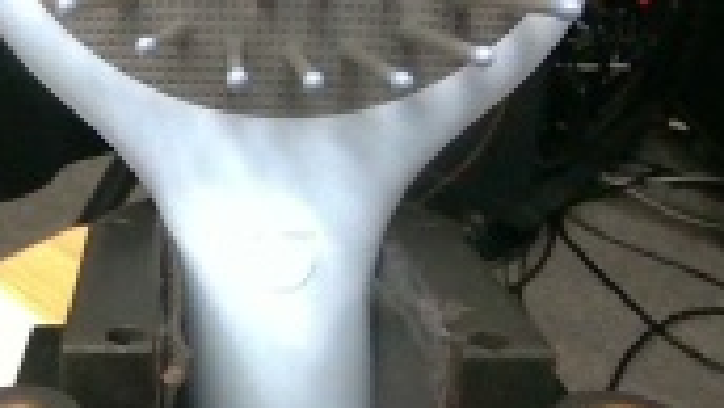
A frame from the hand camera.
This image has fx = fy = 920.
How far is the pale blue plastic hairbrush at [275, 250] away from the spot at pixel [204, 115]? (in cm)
1.5 cm
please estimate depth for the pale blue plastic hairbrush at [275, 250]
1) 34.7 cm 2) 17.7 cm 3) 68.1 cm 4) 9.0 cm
4
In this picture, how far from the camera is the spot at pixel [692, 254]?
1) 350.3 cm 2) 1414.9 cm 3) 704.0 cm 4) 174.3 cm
4
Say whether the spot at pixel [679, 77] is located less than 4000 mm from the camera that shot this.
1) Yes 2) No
1
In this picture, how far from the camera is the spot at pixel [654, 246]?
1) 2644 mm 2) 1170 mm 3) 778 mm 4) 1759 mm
4
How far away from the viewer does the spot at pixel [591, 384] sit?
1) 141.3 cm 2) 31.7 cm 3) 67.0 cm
1
